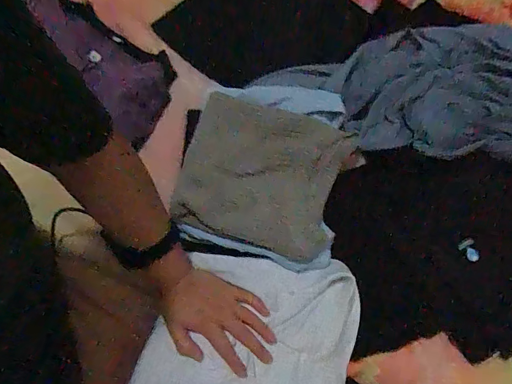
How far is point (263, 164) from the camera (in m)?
0.506
